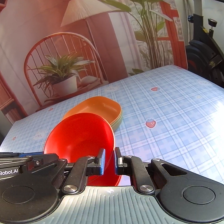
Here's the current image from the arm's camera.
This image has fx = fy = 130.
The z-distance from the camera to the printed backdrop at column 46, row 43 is 506 mm.
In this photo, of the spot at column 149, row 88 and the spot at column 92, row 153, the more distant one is the spot at column 149, row 88.
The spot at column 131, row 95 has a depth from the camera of 428 mm.
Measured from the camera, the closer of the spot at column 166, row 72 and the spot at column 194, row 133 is the spot at column 194, row 133.
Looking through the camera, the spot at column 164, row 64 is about 658 mm away.
